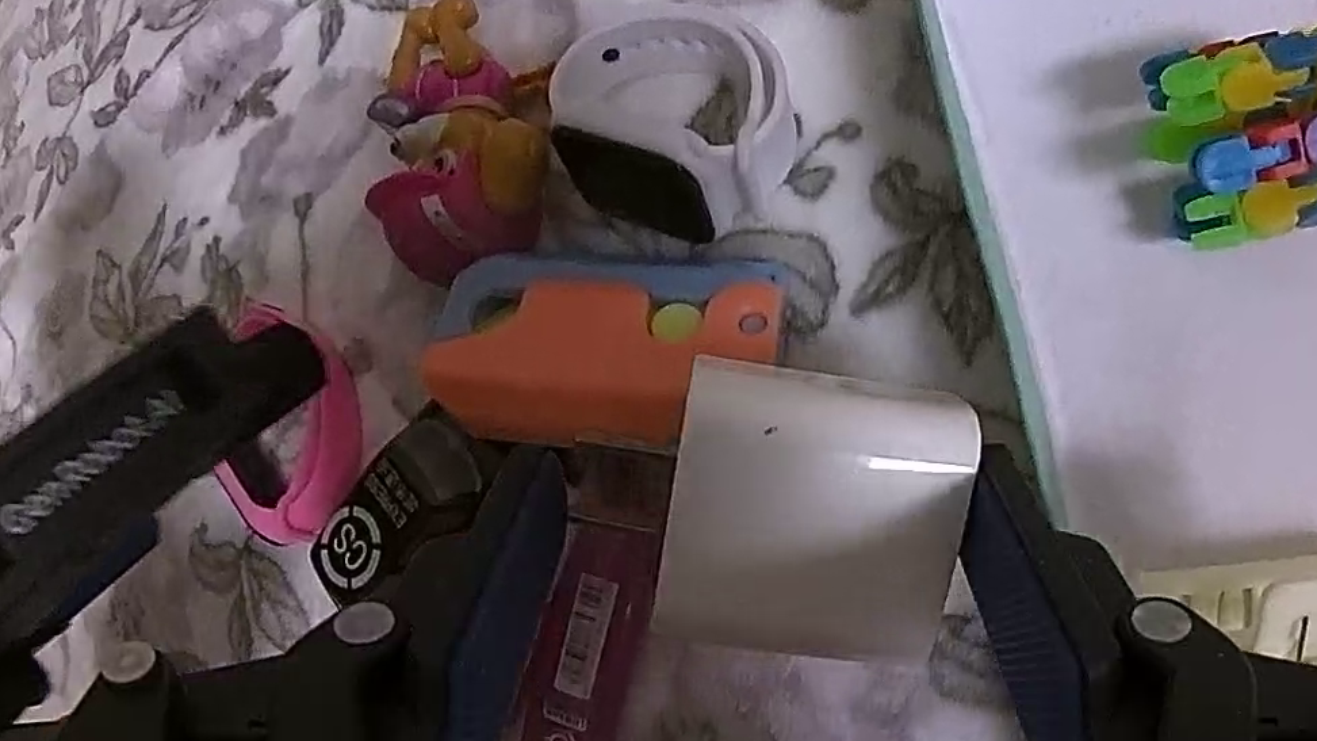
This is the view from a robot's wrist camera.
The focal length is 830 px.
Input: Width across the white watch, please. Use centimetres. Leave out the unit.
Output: 5
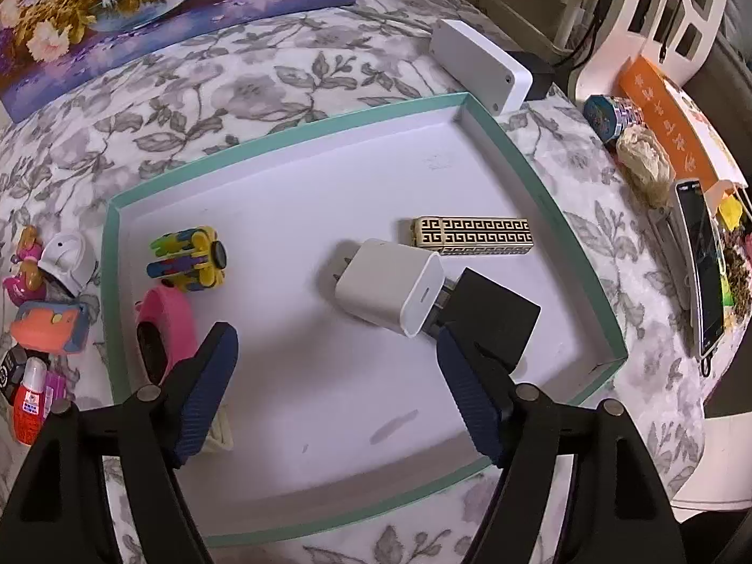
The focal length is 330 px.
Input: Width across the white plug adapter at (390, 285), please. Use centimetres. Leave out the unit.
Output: 5
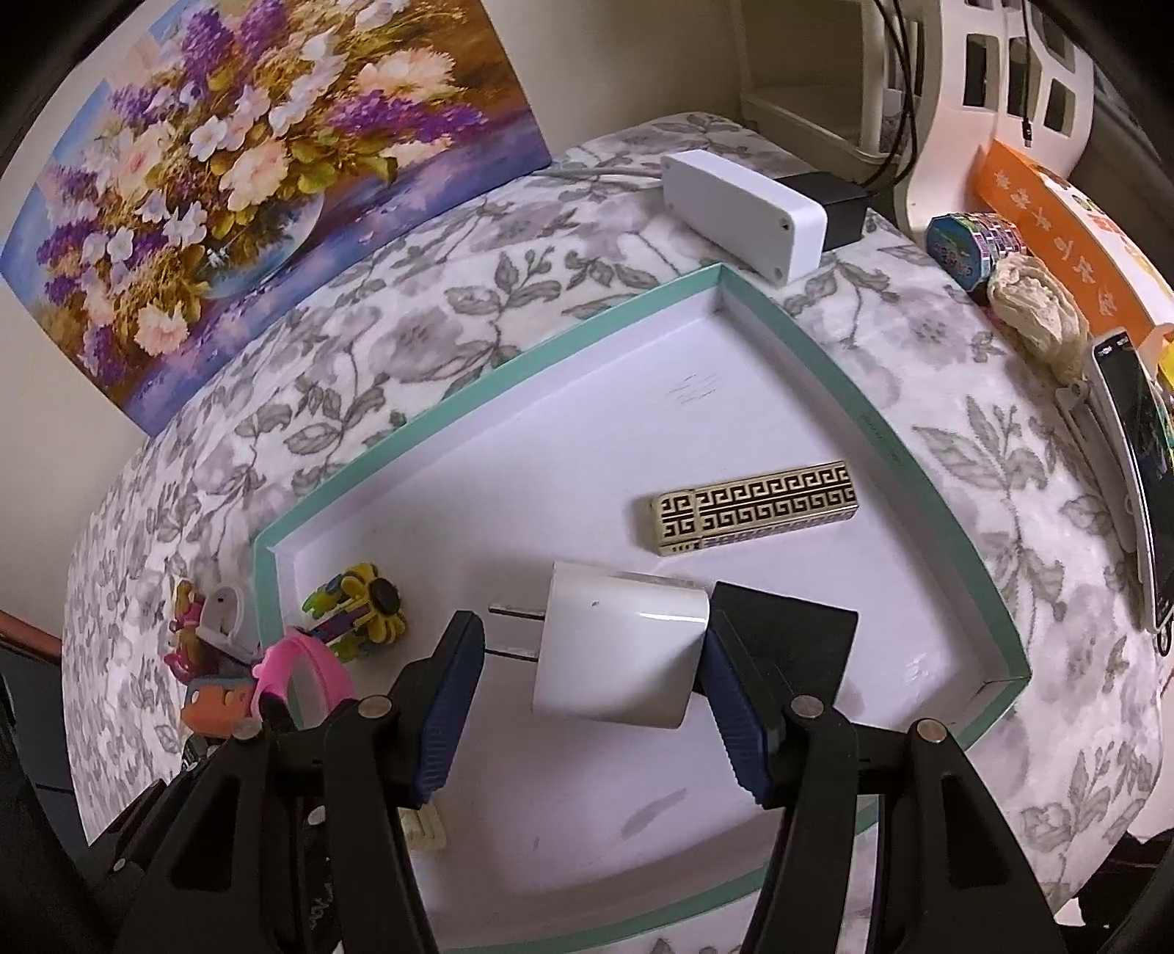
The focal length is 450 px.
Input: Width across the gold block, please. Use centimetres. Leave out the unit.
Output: 2
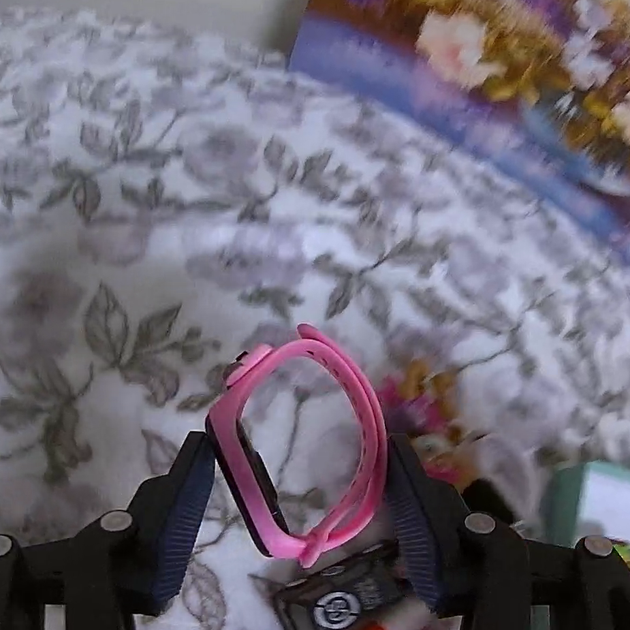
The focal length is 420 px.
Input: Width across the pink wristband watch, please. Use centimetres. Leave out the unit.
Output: 5
